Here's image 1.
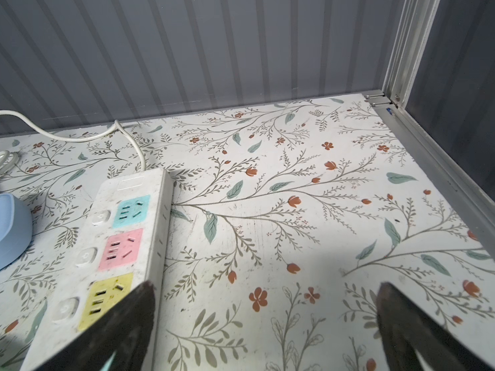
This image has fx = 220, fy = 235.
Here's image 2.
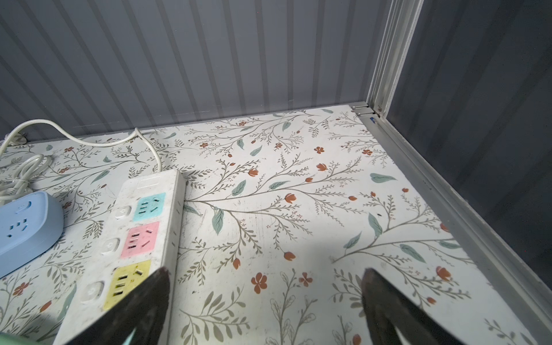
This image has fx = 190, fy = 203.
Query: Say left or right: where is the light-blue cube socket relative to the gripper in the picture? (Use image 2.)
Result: Left.
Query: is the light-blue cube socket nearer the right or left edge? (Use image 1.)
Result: Left.
